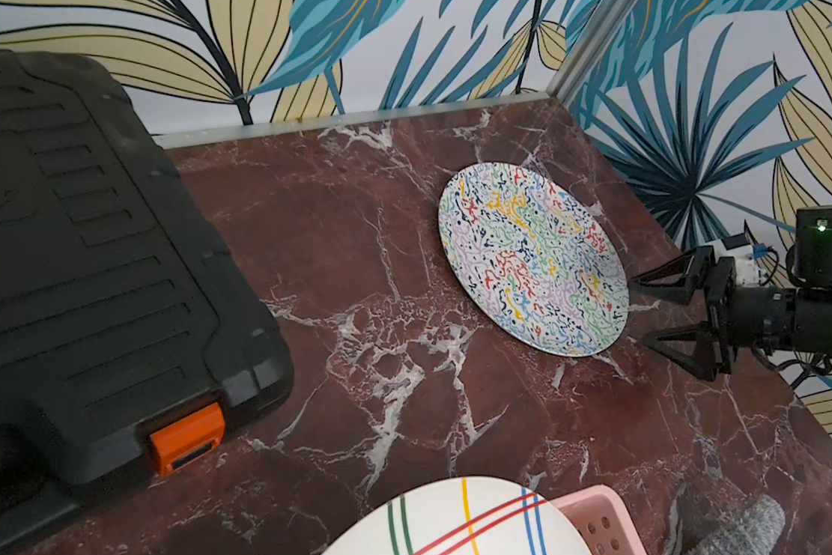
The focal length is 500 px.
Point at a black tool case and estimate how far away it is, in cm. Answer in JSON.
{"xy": [13, 315], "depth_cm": 25.5}
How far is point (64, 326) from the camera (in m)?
0.263
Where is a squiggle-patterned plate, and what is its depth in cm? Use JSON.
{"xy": [533, 259], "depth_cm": 58.2}
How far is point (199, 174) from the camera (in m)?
0.435
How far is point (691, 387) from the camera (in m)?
0.608
